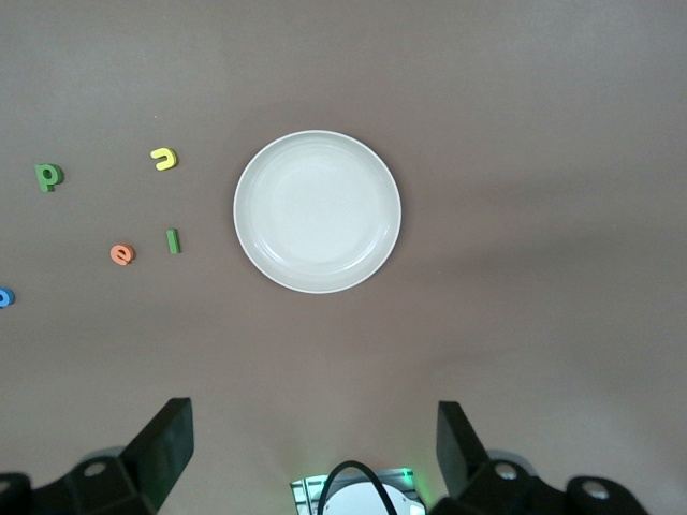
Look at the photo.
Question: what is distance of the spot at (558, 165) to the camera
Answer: Close to 19.7 in.

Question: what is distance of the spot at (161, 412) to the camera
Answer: Close to 5.4 in.

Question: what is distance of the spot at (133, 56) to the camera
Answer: Close to 17.9 in.

